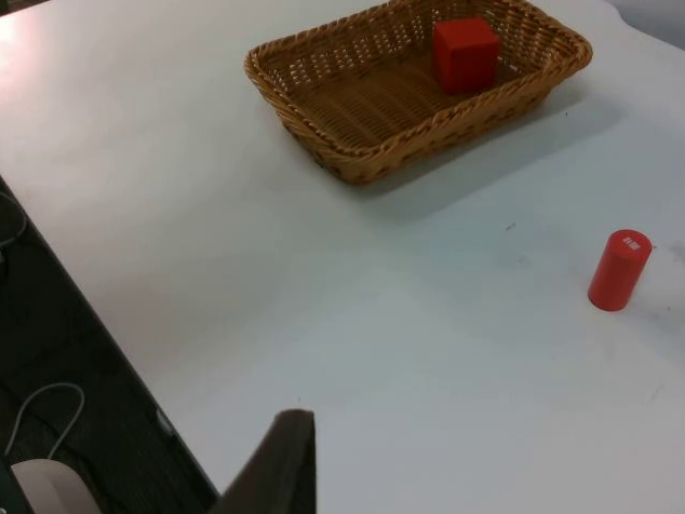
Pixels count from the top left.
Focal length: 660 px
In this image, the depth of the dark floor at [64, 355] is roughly 144.3 cm.
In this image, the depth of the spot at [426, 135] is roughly 55.5 cm.
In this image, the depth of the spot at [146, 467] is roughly 126.0 cm.
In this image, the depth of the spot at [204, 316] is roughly 49.6 cm.
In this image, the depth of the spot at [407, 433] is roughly 42.5 cm.
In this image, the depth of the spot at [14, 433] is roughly 131.5 cm.
